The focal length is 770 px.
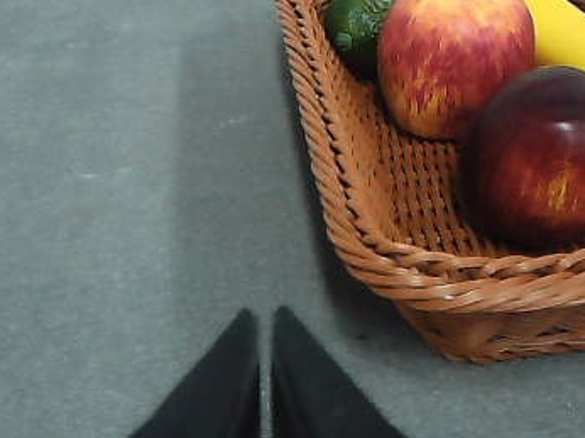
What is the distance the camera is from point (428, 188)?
33.0 cm

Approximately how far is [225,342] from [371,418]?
28 millimetres

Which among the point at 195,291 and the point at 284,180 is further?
the point at 284,180

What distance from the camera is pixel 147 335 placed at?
11.10 inches

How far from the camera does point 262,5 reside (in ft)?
1.710

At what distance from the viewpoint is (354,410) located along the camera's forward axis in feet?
0.300

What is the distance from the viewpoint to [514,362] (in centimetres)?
26.8

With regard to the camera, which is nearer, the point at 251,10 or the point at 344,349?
the point at 344,349

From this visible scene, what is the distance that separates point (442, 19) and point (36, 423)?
0.219 m

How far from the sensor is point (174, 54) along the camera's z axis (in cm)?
46.5

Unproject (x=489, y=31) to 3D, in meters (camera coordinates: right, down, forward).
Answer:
(0.082, -0.079, 0.318)

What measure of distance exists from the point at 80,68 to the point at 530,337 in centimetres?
31.4

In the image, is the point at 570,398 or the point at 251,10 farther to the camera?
the point at 251,10

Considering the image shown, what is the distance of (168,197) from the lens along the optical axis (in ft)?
1.145

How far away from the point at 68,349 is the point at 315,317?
90 mm

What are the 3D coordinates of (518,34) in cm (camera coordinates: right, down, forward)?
(9.6, -7.8, 32.4)

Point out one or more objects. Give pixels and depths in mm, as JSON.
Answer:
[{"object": "green fruit", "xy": [376, 4], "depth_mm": 377}, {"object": "red-yellow fruit", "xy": [455, 54], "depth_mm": 318}, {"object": "plum", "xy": [545, 158], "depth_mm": 267}, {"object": "wicker basket", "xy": [389, 249], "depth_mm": 220}, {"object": "banana", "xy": [541, 12], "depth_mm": 362}]

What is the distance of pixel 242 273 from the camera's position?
307mm
